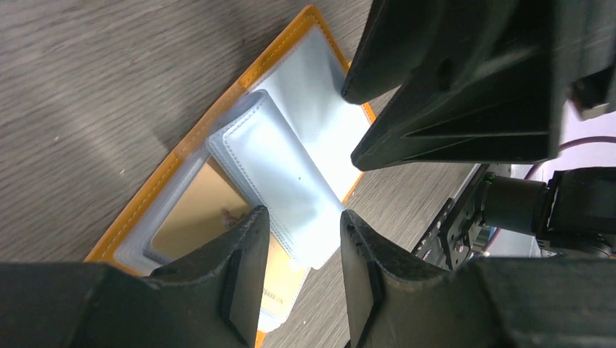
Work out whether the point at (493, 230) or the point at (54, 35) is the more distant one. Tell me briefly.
It's the point at (493, 230).

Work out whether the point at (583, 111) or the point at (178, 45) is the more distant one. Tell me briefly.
It's the point at (178, 45).

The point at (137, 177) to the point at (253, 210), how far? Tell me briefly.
That's roughly 4.8 cm.

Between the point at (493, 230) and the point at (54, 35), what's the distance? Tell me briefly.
Somewhere around 48.1 cm.

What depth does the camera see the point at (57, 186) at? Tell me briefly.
The depth is 10.9 cm.

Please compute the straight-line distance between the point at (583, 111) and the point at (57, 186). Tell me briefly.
They're about 18.2 cm apart.

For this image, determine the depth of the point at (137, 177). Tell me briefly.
12.6 cm, roughly.

